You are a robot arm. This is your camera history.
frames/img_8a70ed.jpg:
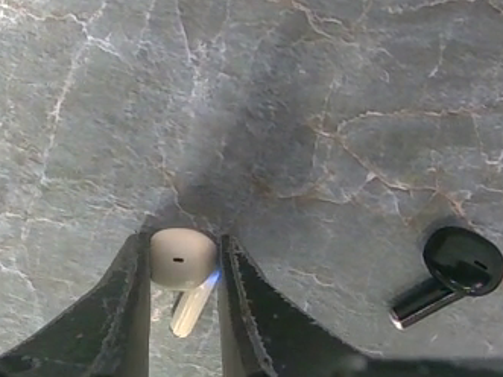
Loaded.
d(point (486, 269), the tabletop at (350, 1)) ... 7 centimeters
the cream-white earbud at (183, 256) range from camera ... 15 centimeters
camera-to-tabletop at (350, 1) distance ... 13 centimeters
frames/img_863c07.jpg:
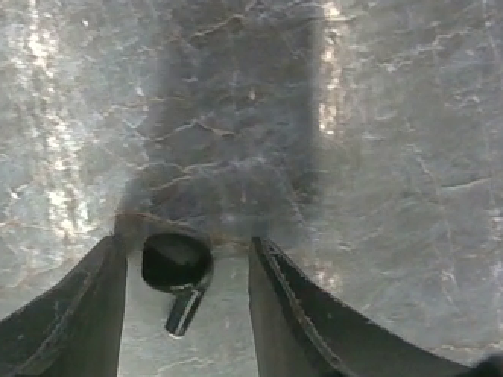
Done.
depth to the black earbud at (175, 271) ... 15 centimeters
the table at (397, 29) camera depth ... 13 centimeters
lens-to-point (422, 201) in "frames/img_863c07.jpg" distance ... 15 centimeters
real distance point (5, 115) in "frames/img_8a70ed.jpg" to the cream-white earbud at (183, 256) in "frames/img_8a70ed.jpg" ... 5 centimeters
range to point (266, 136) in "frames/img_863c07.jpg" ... 14 centimeters
